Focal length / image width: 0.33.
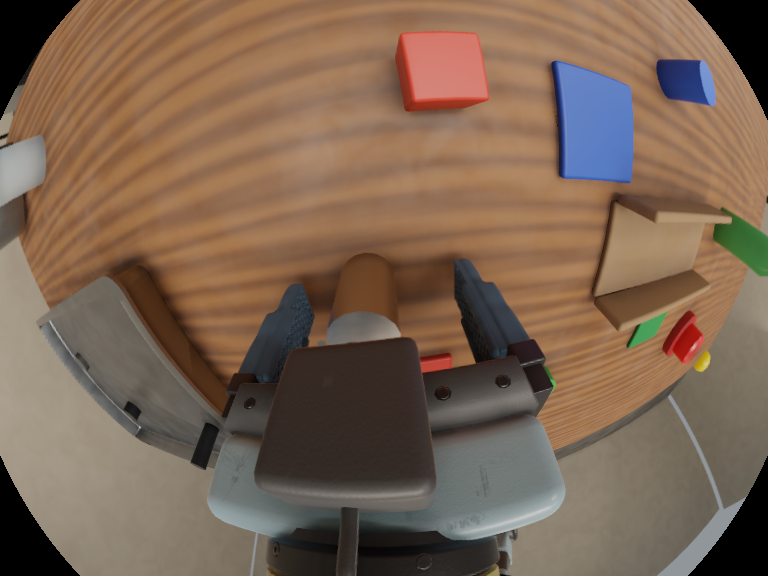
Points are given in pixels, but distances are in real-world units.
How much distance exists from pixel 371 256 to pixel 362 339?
5.8cm

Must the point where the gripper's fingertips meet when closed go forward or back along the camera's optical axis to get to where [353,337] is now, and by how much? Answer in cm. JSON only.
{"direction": "back", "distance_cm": 4.2}

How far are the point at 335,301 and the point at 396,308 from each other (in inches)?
1.24

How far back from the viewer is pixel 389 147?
124 millimetres

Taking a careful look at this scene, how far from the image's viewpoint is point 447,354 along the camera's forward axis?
20.6 centimetres

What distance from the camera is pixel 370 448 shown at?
35 millimetres

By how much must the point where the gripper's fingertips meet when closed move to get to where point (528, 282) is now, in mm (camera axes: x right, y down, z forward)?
(114, -5, 14)

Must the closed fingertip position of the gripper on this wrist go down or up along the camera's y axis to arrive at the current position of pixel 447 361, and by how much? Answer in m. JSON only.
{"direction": "down", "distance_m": 0.062}

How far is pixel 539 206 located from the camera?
14.0 centimetres

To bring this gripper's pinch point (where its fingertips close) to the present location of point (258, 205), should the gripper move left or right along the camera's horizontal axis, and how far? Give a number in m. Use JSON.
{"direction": "left", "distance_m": 0.075}

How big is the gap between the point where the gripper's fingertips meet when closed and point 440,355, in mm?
91

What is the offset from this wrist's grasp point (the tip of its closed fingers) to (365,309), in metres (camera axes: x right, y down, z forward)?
(-0.005, 0.008, -0.049)

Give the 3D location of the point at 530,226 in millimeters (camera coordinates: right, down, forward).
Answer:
(100, -42, 148)

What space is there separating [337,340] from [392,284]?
0.045 meters

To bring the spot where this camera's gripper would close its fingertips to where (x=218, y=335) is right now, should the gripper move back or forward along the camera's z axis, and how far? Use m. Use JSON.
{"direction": "forward", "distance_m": 0.040}

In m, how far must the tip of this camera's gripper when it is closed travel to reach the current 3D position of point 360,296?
0.042

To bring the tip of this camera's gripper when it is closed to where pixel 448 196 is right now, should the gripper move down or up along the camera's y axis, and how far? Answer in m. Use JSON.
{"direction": "up", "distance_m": 0.055}

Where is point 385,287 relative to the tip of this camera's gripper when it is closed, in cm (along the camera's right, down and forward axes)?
(0.4, -0.1, -2.7)

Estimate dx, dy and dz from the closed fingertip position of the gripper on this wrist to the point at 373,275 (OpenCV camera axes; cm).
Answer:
(-0.3, -0.8, -2.3)

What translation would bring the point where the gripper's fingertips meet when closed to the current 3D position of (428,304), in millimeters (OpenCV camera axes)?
(35, 11, 23)
